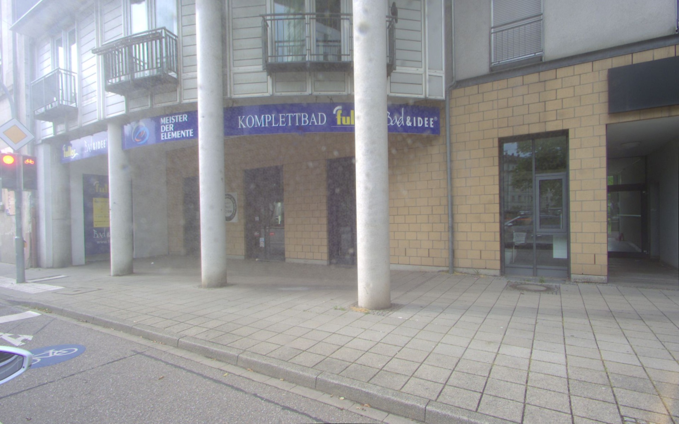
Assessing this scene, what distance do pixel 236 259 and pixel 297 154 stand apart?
13.3 feet

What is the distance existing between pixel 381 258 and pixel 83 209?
37.3ft

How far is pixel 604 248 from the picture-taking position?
6.70 metres

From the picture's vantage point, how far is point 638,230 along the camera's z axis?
12.1 meters

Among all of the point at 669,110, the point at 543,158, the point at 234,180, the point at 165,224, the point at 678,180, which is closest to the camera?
the point at 669,110

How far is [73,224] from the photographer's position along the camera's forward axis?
1146cm

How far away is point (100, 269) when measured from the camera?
10.3 metres

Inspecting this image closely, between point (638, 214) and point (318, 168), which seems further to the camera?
point (638, 214)

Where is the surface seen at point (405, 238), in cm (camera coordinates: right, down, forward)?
(165, 50, 881)

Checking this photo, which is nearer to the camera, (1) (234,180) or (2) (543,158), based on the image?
(2) (543,158)

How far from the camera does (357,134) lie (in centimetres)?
522

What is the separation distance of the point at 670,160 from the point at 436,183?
577 centimetres

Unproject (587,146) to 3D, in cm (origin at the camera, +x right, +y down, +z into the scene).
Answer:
(485, -136, 679)

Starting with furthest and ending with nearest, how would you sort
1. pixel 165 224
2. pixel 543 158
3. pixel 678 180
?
pixel 165 224
pixel 543 158
pixel 678 180

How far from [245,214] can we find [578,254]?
9.46 metres

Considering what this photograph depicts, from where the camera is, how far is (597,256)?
22.1 feet

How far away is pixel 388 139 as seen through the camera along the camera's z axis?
17.1ft

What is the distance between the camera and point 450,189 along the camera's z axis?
806cm

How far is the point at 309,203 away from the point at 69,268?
25.1ft

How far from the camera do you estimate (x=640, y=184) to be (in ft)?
34.3

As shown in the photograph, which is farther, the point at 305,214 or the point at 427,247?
the point at 305,214

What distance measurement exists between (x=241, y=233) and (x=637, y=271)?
1102 centimetres

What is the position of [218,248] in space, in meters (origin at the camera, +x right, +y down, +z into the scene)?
(-2.50, 0.60, 7.15)
